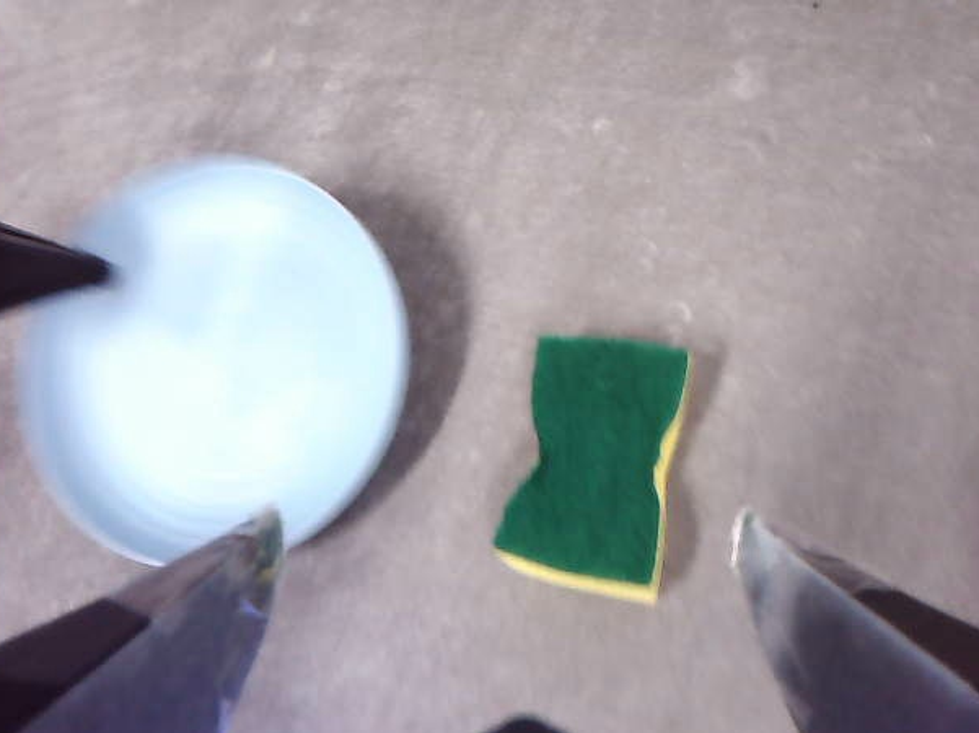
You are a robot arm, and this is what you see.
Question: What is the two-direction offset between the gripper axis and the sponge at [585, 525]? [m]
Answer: Right by 0.029 meters; down by 0.083 meters

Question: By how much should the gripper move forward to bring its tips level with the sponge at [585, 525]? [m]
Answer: 0.136 meters

